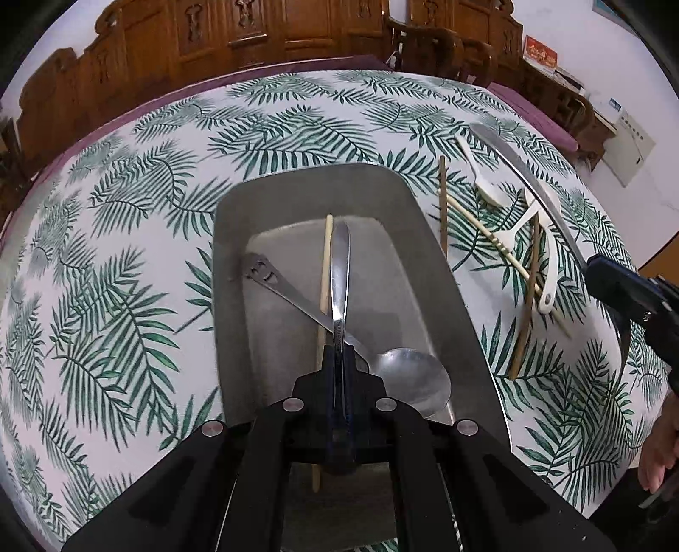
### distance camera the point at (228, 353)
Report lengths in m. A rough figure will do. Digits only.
0.12

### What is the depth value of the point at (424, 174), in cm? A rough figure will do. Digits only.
24

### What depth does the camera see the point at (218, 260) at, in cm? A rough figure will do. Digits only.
13

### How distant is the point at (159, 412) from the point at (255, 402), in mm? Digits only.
77

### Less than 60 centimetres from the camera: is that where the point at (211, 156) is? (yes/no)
yes

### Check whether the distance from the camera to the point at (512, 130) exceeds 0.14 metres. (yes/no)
yes

